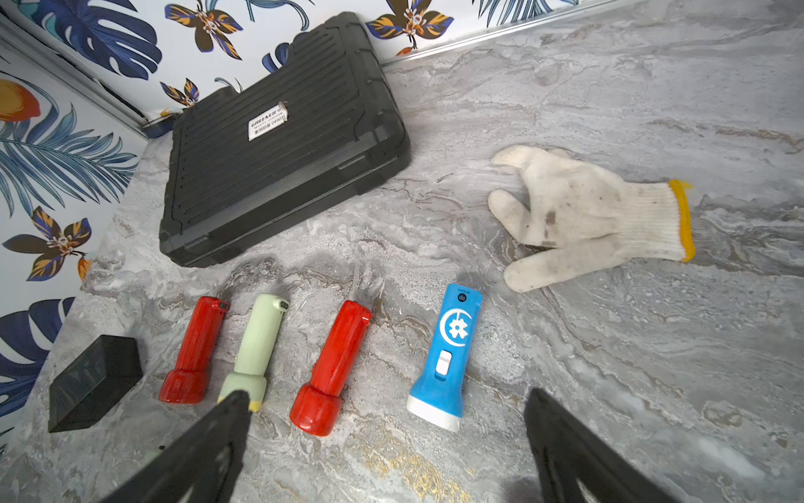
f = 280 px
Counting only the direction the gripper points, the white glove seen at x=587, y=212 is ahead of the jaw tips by 19 cm.
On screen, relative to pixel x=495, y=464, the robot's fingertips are higher.
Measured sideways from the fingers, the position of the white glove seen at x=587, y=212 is 19 cm right.
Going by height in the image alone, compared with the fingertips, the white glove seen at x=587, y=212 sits higher.
